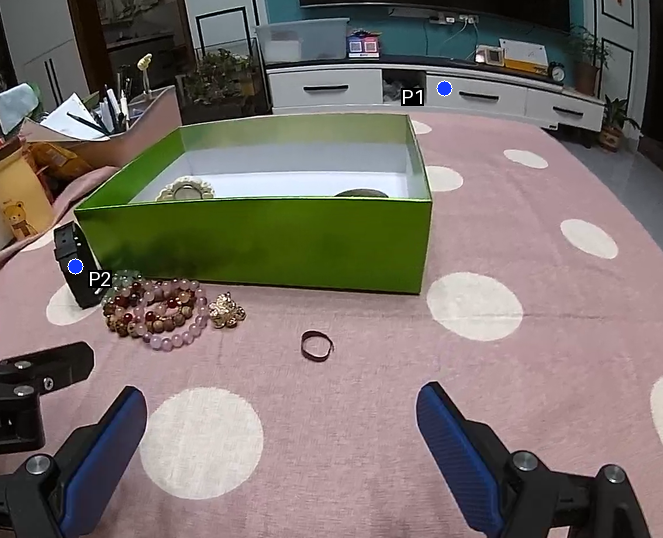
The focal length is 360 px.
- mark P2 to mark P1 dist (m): 1.93
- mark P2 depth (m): 0.23
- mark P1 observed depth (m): 1.69
